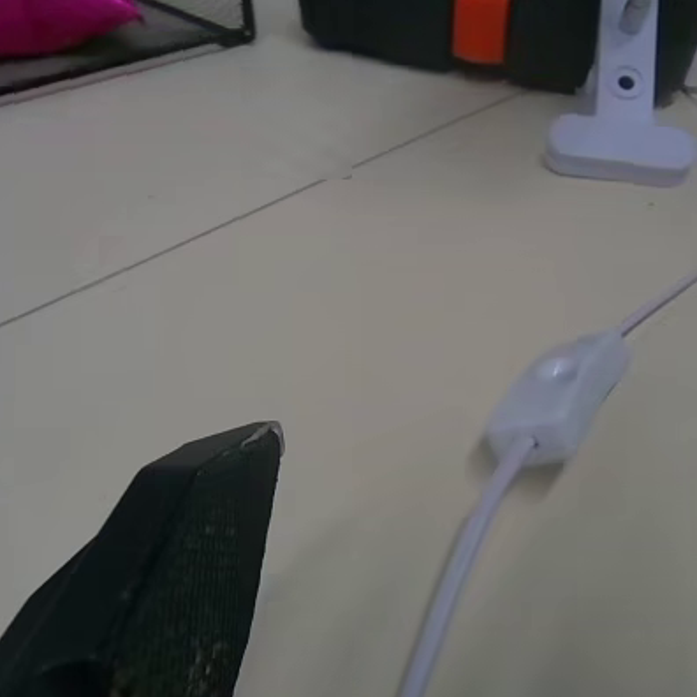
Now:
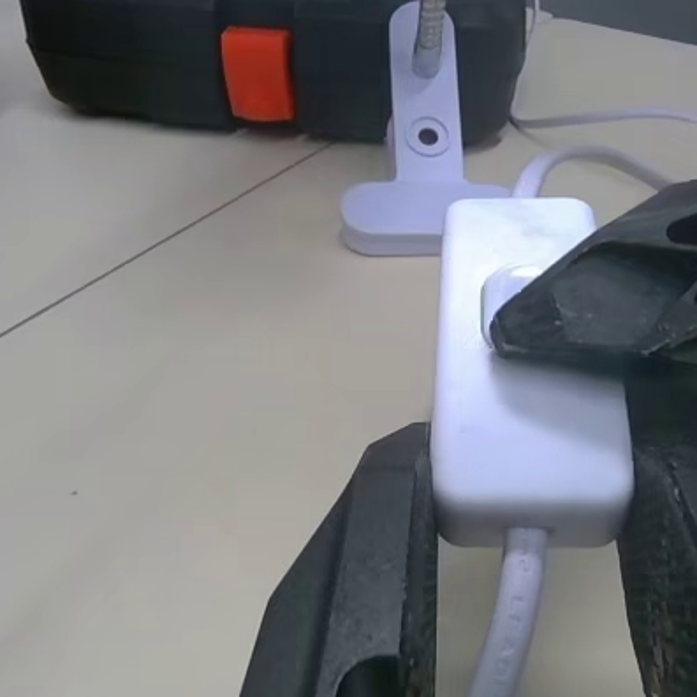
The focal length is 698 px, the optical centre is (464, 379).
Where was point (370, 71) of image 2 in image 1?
[577, 27]
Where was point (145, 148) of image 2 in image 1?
[378, 77]
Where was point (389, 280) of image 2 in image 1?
[584, 195]
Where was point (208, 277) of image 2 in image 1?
[439, 175]
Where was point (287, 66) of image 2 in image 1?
[507, 17]
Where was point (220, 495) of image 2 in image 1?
[465, 316]
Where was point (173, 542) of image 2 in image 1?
[433, 340]
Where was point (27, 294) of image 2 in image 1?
[303, 171]
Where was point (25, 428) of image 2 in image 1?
[317, 257]
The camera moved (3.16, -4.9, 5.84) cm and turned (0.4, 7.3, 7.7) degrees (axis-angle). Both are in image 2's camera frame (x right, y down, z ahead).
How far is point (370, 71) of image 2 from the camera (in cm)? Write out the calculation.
Same point in image 1: (577, 27)
Lens distortion: small
Without the rotation = (577, 27) rotated by (-0.4, -7.3, -7.7) degrees = (440, 30)
Parallax in x = 440 - 370 = 70 px
Pixels from centre = 440 - 464 = -24 px
Depth = (focal length * move right - pixels from centre * move ahead) / parallax = (698 * 3.16 - (-24) * 5.84) / 70 = (2205.68 - (-140.16)) / 70 = 2345.84 / 70 = 33.5 cm
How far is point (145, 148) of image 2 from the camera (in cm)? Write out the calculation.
Same point in image 1: (378, 77)
Lens distortion: small
Without the rotation = (378, 77) rotated by (-0.4, -7.3, -7.7) degrees = (246, 95)
Parallax in x = 246 - 145 = 101 px
Pixels from centre = 246 - 464 = -218 px
Depth = (focal length * move right - pixels from centre * move ahead) / parallax = (698 * 3.16 - (-218) * 5.84) / 101 = (2205.68 - (-1273.12)) / 101 = 3478.8 / 101 = 34.4 cm
